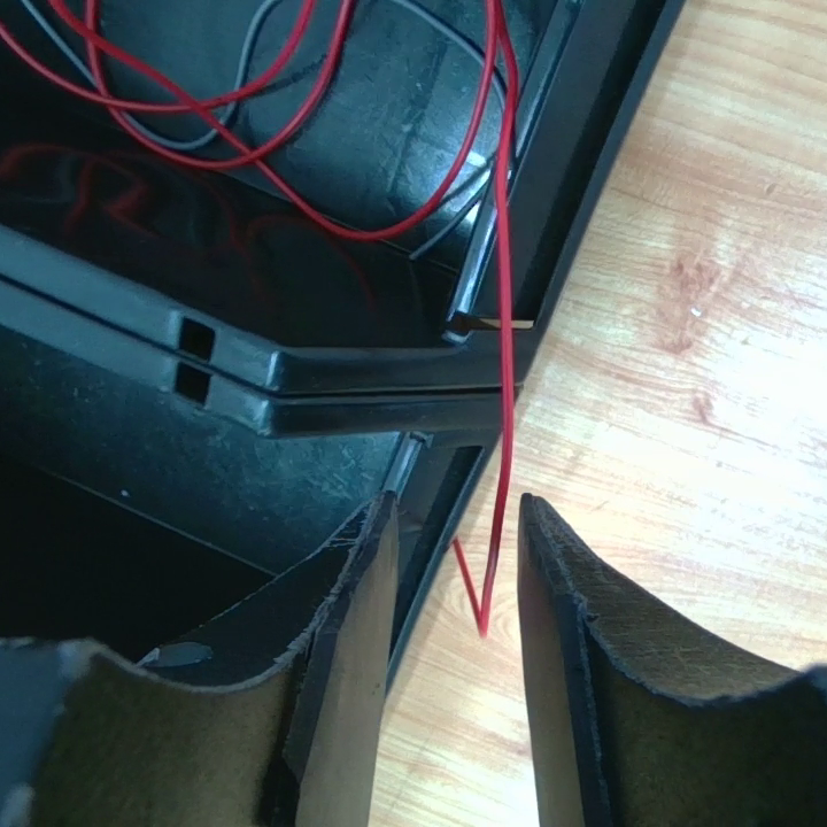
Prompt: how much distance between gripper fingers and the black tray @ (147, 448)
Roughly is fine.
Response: My estimate: 0.14 meters.

